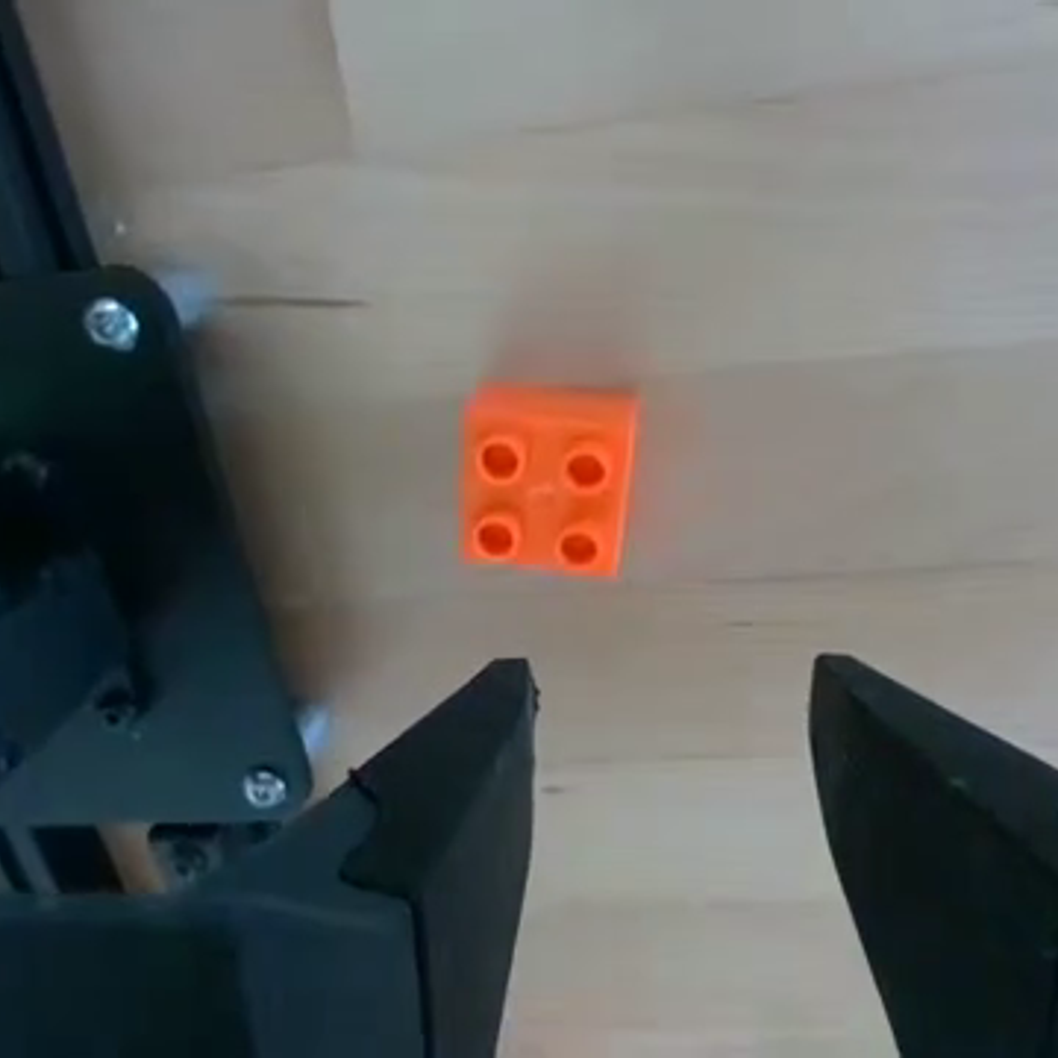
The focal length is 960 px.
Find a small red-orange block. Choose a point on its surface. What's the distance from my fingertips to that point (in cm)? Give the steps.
Where the fingertips would meet: pixel (660, 705), depth ~ 11.0 cm
Small red-orange block: pixel (556, 477), depth ~ 18.5 cm
Ahead = object depth - fingertip depth = 18.5 - 11.0 = 7.5 cm
Right of the fingertips ~ -1.3 cm
Down from the fingertips ~ -3.1 cm
Total distance = sqrt(ahead**2 + right**2 + down**2) = sqrt(7.5**2 + (-1.3)**2 + (-3.1)**2) = 8.2 cm
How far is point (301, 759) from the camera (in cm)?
21.5
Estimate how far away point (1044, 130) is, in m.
0.166
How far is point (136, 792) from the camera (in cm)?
22.1
